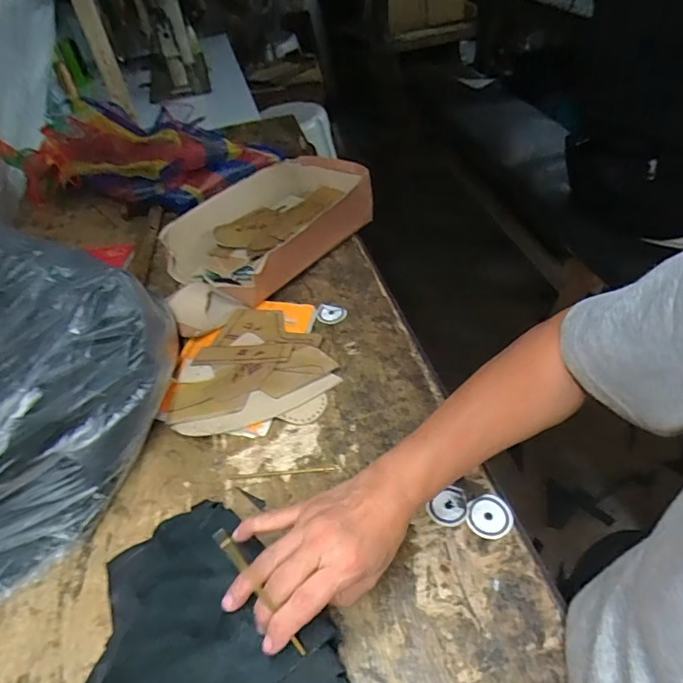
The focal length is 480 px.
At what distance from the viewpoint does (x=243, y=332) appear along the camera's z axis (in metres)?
0.60

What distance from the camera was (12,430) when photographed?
1.229ft

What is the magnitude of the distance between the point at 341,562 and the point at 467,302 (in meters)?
1.71

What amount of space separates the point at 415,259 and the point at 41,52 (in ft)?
4.12

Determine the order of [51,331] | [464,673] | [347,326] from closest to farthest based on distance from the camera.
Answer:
[464,673]
[51,331]
[347,326]

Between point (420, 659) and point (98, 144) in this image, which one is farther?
point (98, 144)

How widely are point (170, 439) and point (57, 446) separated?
0.13 m

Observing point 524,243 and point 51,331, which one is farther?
point 524,243

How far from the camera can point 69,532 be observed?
0.43 meters

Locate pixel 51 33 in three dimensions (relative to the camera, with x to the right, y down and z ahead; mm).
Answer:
(-648, -687, 1072)

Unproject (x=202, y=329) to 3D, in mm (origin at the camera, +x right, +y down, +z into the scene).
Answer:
(-179, -16, 619)

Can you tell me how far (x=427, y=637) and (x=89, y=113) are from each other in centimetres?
97.7

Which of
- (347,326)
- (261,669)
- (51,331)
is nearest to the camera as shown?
(261,669)

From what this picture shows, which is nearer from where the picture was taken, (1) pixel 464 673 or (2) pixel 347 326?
(1) pixel 464 673

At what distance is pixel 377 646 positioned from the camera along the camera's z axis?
366 mm

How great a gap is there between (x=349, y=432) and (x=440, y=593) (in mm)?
174

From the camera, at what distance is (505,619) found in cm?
36.8

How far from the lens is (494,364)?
0.40 metres

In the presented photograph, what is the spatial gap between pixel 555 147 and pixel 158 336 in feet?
4.16

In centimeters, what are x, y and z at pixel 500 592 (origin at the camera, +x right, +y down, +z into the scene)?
(12.6, 19.9, 38.0)

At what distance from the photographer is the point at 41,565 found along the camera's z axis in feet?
1.41

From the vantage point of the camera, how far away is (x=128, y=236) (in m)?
0.82

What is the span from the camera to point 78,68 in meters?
1.60
